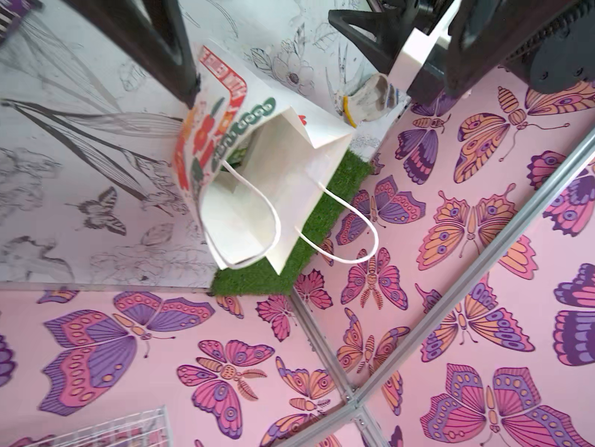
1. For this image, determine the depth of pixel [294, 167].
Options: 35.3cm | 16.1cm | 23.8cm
35.3cm
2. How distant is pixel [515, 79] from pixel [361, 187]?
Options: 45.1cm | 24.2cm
45.1cm
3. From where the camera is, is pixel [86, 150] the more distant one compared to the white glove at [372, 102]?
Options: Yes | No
No
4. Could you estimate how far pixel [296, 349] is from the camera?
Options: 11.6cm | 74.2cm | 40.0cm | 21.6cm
74.2cm
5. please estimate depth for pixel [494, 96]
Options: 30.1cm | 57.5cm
57.5cm
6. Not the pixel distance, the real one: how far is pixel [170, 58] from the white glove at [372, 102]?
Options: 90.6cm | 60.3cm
60.3cm
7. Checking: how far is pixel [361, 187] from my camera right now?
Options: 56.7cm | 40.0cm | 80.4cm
80.4cm
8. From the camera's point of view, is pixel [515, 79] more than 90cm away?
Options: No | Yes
No
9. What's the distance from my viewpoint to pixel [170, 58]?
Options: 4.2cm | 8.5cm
8.5cm
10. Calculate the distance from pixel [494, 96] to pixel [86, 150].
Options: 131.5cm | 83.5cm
83.5cm
